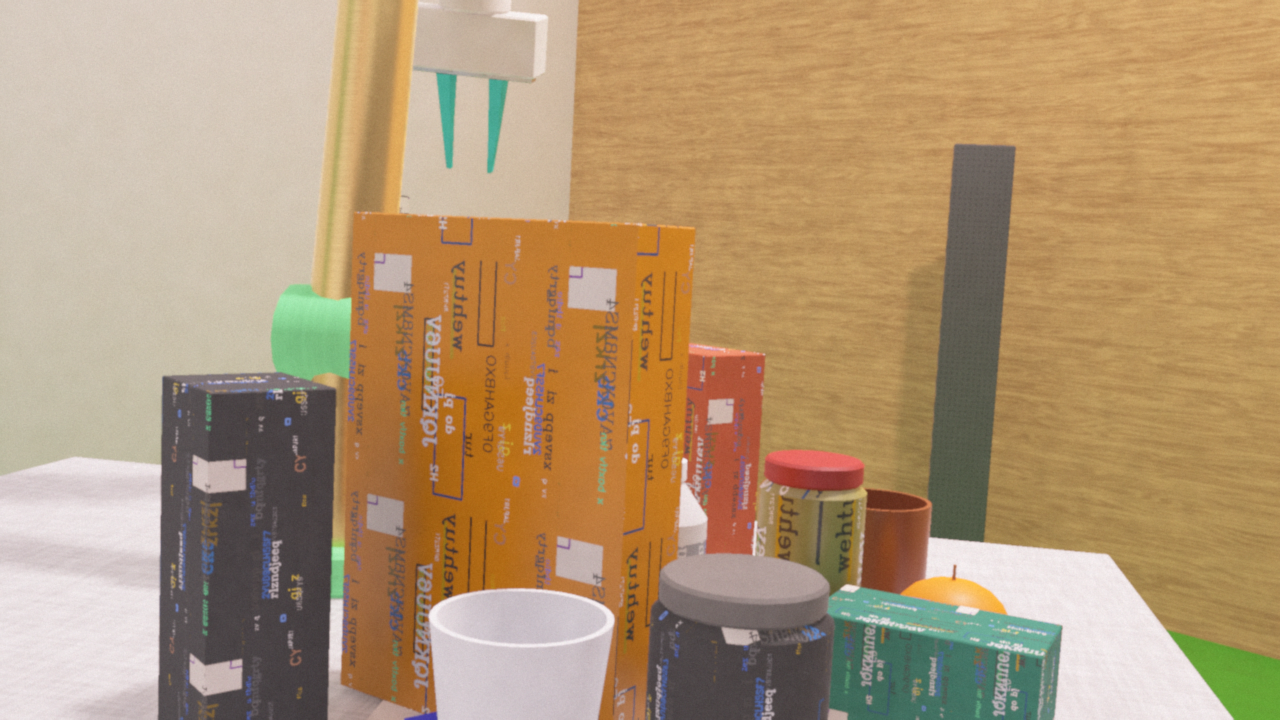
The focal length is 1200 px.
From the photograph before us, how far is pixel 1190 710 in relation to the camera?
0.774 meters

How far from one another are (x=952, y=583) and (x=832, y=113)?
10.619ft

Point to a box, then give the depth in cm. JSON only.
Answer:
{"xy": [510, 431], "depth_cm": 64.9}

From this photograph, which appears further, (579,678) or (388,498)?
(388,498)

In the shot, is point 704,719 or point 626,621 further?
point 626,621

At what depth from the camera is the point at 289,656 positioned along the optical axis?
2.034ft

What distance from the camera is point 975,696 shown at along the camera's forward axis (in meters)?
0.652

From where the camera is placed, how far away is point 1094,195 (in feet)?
10.576

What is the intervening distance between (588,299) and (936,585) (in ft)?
1.036

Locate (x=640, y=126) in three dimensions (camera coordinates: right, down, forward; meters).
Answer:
(0.002, -0.869, 4.478)

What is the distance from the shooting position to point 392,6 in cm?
93.5

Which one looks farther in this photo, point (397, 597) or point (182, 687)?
point (397, 597)

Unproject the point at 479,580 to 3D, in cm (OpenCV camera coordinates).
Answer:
(-8.9, 12.2, 66.8)

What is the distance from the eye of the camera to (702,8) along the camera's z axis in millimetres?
4233

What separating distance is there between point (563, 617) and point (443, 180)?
392.7 cm

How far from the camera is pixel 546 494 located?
63.8cm

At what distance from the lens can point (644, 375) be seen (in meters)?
0.614

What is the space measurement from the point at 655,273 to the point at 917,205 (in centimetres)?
315.0
